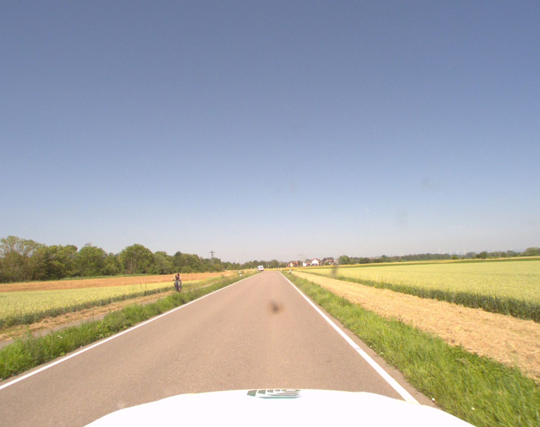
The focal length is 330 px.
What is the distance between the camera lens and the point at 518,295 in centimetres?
1123

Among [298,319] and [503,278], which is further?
[503,278]

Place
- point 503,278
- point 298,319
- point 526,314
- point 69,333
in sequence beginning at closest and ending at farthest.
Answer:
point 69,333
point 298,319
point 526,314
point 503,278

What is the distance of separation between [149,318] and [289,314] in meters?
4.73

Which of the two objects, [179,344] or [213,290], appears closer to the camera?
[179,344]

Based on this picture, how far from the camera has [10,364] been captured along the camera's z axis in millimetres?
5118

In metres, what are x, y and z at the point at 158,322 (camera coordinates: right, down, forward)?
(-3.38, 3.24, 9.58)

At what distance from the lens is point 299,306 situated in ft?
38.6

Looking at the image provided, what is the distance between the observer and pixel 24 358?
5426 mm

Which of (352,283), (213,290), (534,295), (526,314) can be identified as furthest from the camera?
(352,283)

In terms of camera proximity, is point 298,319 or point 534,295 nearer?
point 298,319

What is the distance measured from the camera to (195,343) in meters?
6.37

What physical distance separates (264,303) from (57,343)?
26.1 ft

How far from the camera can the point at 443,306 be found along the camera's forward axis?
13364mm

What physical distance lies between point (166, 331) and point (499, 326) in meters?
9.37

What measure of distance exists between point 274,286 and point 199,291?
609 cm

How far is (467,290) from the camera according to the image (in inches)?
536

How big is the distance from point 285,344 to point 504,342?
4989 mm

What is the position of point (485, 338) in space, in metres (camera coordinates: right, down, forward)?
(5.03, 2.87, 7.34)

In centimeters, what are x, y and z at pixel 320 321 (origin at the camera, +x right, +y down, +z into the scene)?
(138, 288, 862)

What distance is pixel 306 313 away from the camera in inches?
392

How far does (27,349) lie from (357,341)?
6101 millimetres

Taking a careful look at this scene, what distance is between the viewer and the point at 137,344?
6668mm
